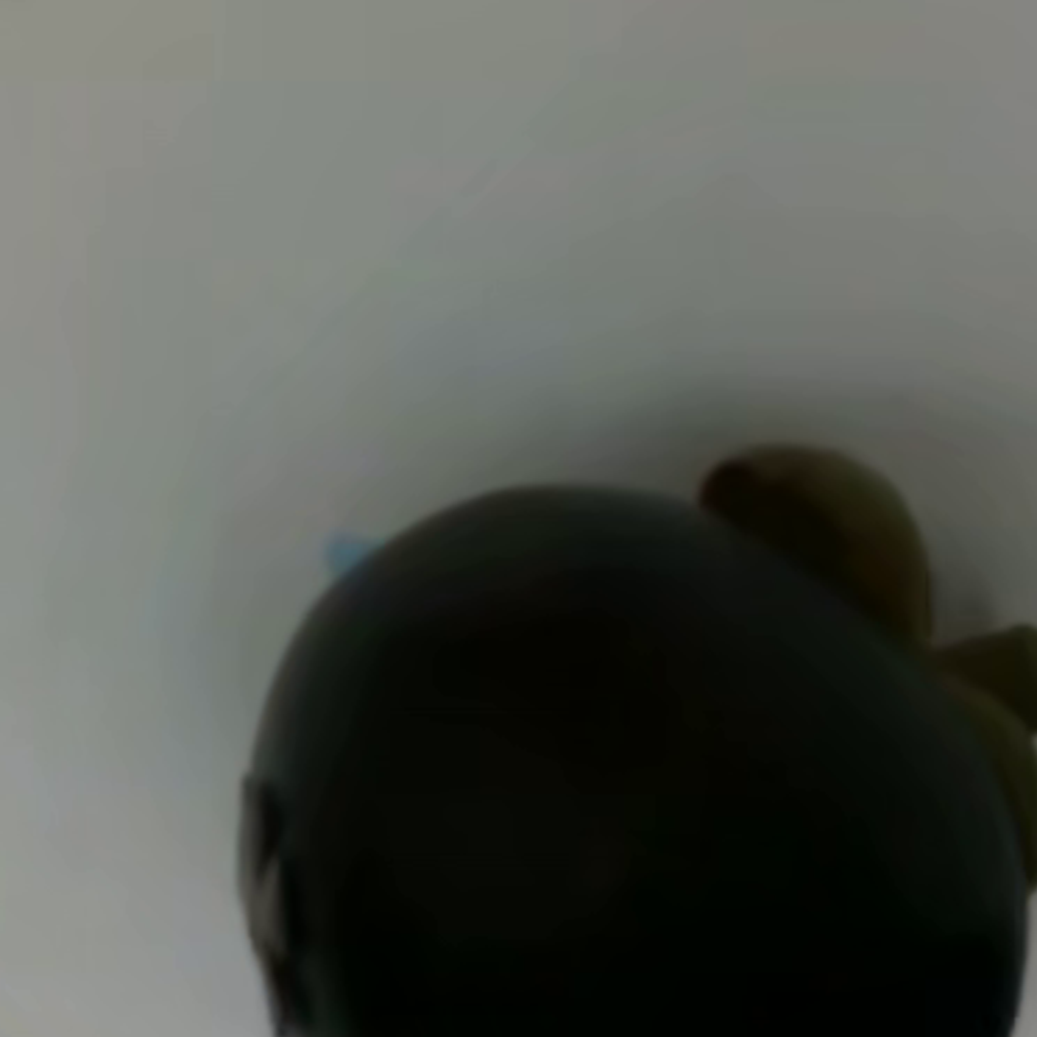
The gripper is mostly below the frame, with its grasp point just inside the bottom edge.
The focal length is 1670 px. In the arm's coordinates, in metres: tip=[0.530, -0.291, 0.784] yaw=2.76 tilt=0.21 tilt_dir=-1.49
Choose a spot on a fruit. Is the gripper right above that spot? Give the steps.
Fruit: at (642, 938)
Where the gripper would land: (454, 1014)
Error right in the picture ≈ 0.013 m
Error up in the picture ≈ 0.008 m
Picture right, in the arm's axes = (cos(yaw), sin(yaw)) = (cos(2.76), sin(2.76)) = (-0.928, 0.372)
Picture up, in the arm's axes = (-sin(yaw), cos(yaw)) = (-0.372, -0.928)
Move = error right × picture right + error up × picture up = 0.013 × (-0.928, 0.372) + 0.008 × (-0.372, -0.928) = (-0.015, -0.003) m
Goal = tip + move = (0.530, -0.291) + (-0.015, -0.003) = (0.515, -0.294) m
Length of the move = √((-0.015)² + (-0.003)²) = 0.015 m
Lined up (within 0.02 m)? 0.015 < 0.02, so yes
